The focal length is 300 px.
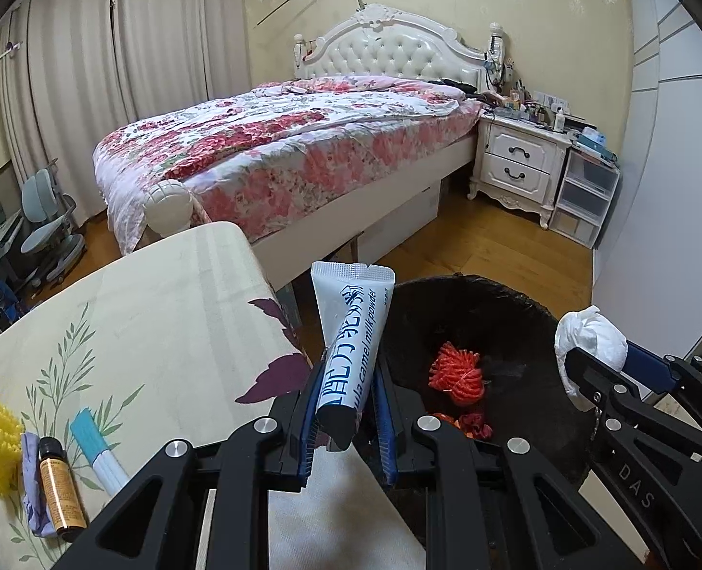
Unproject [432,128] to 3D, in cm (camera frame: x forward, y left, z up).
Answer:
(103.0, -32.6, 62.7)

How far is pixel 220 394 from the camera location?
0.492 feet

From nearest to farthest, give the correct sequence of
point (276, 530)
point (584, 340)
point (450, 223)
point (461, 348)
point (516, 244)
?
point (276, 530) < point (584, 340) < point (461, 348) < point (516, 244) < point (450, 223)

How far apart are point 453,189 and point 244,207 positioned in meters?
1.54

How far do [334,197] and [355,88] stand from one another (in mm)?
1067

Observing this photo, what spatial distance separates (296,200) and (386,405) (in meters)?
0.67

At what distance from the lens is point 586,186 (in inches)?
45.88

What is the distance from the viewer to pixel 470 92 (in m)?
1.37

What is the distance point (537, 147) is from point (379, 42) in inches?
55.73

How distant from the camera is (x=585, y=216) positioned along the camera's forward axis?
1242mm

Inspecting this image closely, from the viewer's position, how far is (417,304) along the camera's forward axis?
32.1cm

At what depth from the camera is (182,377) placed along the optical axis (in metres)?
0.16

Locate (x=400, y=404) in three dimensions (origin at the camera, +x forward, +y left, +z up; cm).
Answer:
(8.5, -1.5, -3.7)

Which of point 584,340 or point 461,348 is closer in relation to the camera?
point 584,340

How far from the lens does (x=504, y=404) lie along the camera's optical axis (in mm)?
284

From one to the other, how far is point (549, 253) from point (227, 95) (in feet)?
10.09

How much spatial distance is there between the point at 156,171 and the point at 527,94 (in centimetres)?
200.0

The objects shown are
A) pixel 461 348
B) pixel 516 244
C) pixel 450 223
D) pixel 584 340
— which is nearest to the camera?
pixel 584 340

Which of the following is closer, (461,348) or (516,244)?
(461,348)

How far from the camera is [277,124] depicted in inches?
26.28

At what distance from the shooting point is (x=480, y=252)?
128.2cm

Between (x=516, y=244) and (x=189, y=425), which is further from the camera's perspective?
(x=516, y=244)

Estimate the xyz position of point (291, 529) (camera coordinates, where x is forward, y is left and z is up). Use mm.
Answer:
(97, 27, -110)
